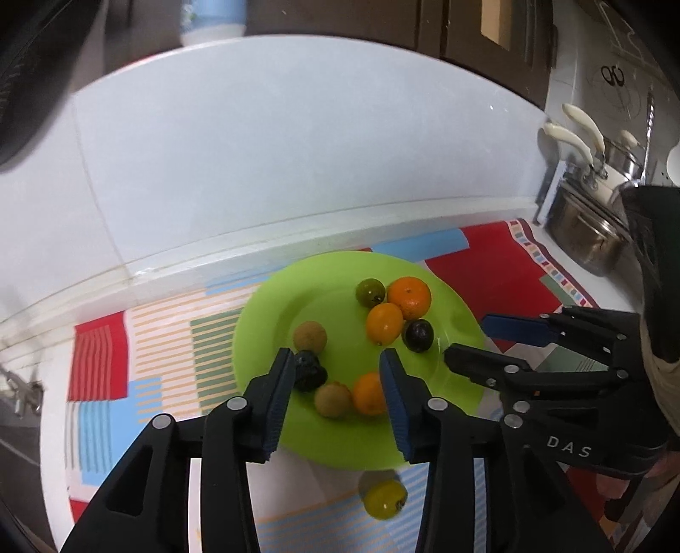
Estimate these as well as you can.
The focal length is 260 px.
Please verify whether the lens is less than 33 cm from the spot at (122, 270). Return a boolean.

true

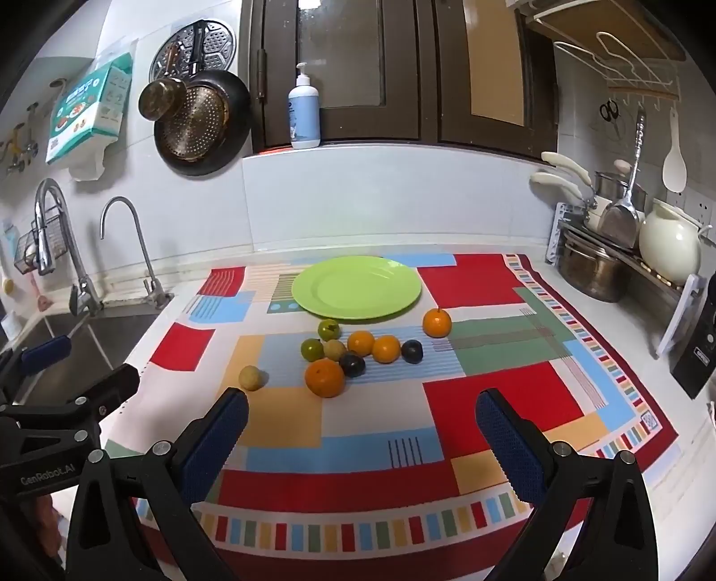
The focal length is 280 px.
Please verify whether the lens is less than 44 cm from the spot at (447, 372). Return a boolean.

true

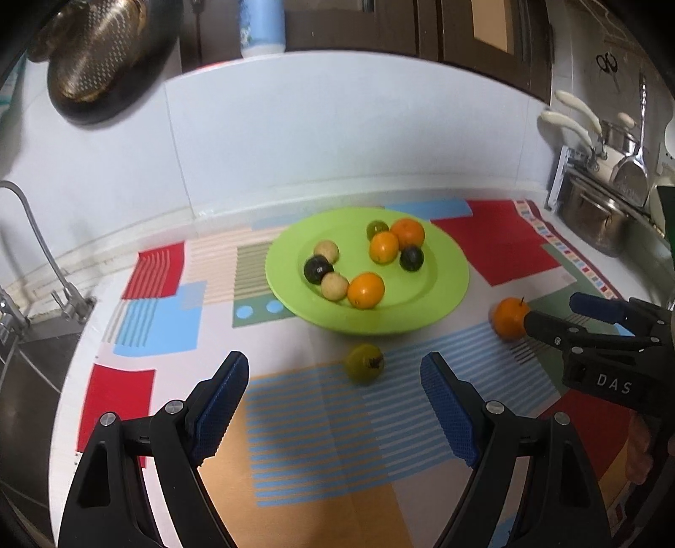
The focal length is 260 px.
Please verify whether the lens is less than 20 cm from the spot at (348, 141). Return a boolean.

false

